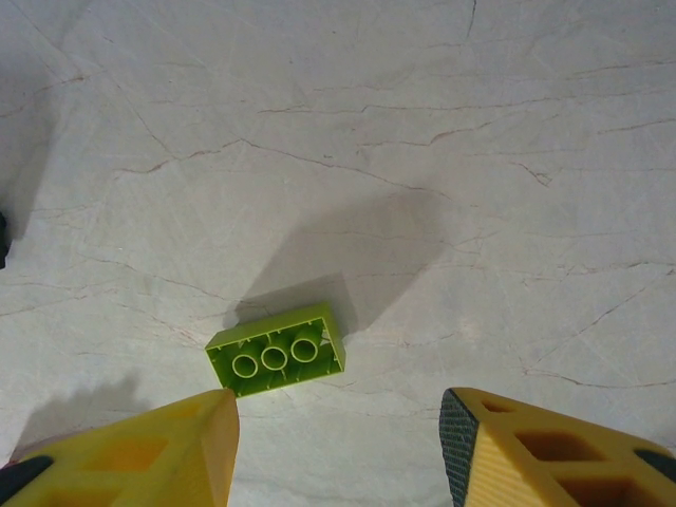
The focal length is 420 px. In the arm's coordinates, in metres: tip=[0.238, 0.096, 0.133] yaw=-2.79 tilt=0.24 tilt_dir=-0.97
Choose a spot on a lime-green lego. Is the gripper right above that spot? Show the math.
Lime-green lego: pixel (277, 362)
Going straight down, the gripper lands at: (352, 270)
Gap right in the picture ~ -0.039 m
Gap up in the picture ~ -0.044 m
Picture right, in the arm's axes = (cos(yaw), sin(yaw)) = (cos(-2.79), sin(-2.79)) = (-0.939, -0.344)
Picture up, in the arm's axes = (-sin(yaw), cos(yaw)) = (0.344, -0.939)
Move = gap right * picture right + gap up * picture up = -0.039 * (-0.939, -0.344) + (-0.044) * (0.344, -0.939) = (0.021, 0.055) m
Target = tip + move = (0.238, 0.096) + (0.021, 0.055) = (0.259, 0.151) m
Length of the move = sqrt(0.021**2 + 0.055**2) = 0.059 m
Lined up (within 0.02 m)? 0.059 >= 0.02, so no
